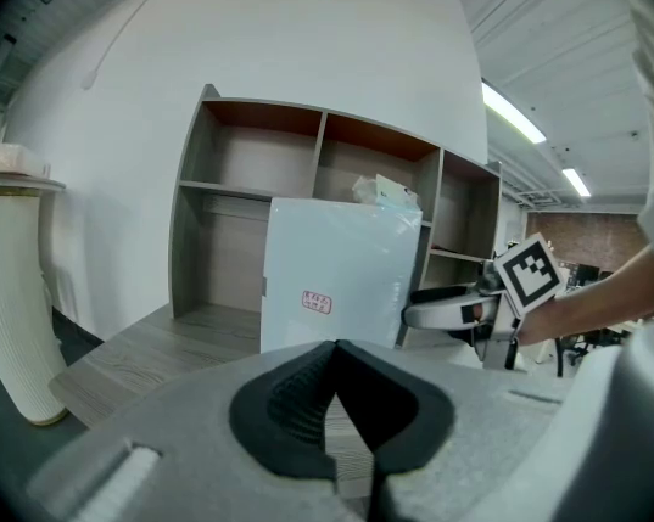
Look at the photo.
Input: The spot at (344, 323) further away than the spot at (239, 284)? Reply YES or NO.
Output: NO
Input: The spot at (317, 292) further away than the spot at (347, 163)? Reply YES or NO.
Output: NO
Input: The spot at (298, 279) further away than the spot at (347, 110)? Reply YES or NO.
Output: NO
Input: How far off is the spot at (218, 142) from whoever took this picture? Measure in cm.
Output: 43.0 cm
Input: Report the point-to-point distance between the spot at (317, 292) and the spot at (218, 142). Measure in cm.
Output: 50.6 cm
